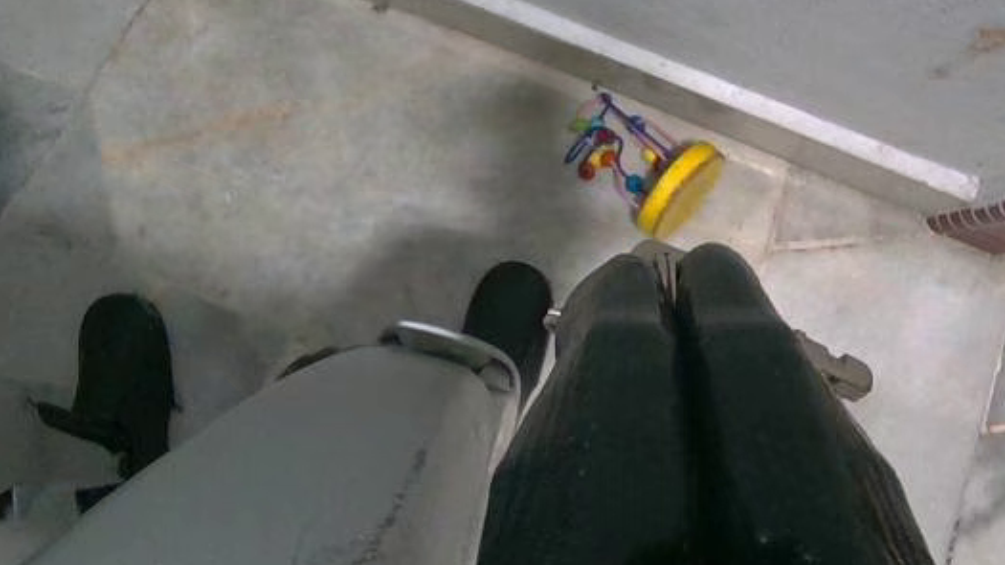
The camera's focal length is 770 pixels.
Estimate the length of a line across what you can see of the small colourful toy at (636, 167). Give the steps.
Actual span: about 11.8 cm
Opposite edges: (576, 138), (701, 200)
Span in pixels = sqrt((701 - 576)^2 + (200 - 138)^2) = 140 px
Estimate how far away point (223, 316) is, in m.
0.656
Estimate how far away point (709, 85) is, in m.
0.575
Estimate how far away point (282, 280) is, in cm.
65.7
